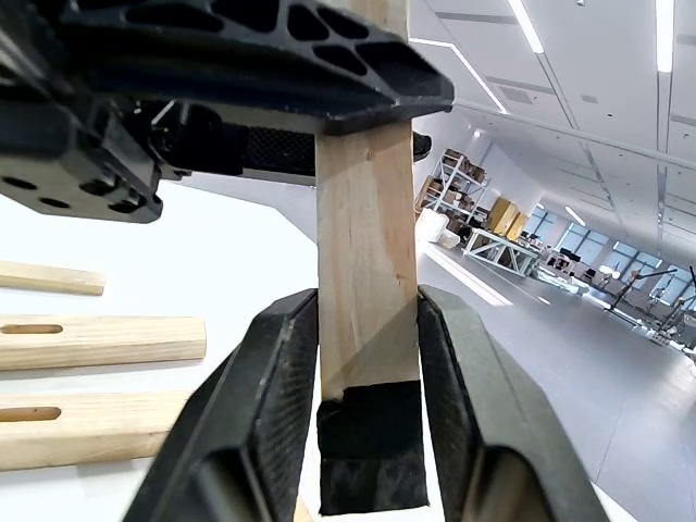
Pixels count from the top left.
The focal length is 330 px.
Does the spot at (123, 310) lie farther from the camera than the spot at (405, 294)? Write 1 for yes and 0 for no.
1

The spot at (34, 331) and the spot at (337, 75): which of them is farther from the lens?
As for the spot at (34, 331) and the spot at (337, 75), the farther away is the spot at (34, 331).

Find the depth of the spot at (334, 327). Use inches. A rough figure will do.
The z-distance from the camera to the spot at (334, 327) is 4 in.

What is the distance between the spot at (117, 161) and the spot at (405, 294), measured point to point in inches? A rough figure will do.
The vector from the spot at (117, 161) to the spot at (405, 294) has a length of 3 in.

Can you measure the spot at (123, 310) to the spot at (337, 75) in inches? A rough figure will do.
Measured point to point, the spot at (123, 310) and the spot at (337, 75) are 13 in apart.

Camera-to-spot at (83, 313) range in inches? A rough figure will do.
From the viewpoint of this photo, the spot at (83, 313) is 11 in away.

